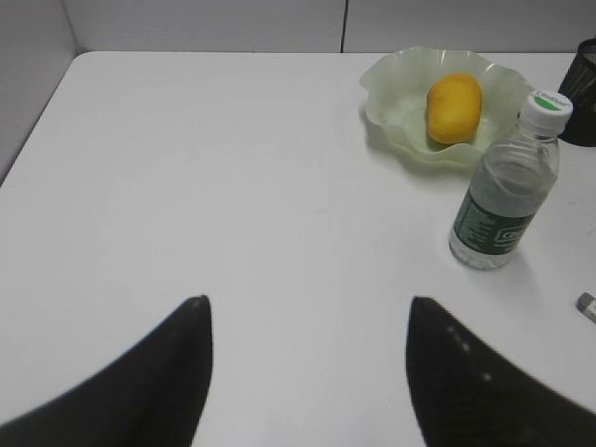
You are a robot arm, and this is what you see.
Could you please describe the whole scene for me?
A mostly empty white surface is seen from above, with two blurry dark gripper fingers reaching in from the bottom. Towards the right are a clear bottle with a white cap and green label, and a pale wavy-edged bowl with a yellow-orange, rounded object in it. A black object and a small grey item are partly in view at the right edge.

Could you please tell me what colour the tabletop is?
The tabletop is white.

Depth reading at the plate at column 392, row 93? [cm]
roughly 58.8 cm

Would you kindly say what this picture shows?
It shows a white table with a clear, green-labelled bottle and a pale bowl holding a yellow-orange object, with two dark gripper fingers at the bottom edge.

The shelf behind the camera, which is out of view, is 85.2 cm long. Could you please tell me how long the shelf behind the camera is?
The shelf behind the camera is 85.2 cm long.

Which of the bottle at column 502, row 205 or the mango at column 453, row 107 is the shorter distance from the camera?
the bottle

Tell me the distance between the camera and point column 510, row 432. [cm]
roughly 6.4 cm

Does point column 178, row 130 appear deeper in the image than point column 519, row 163?
yes

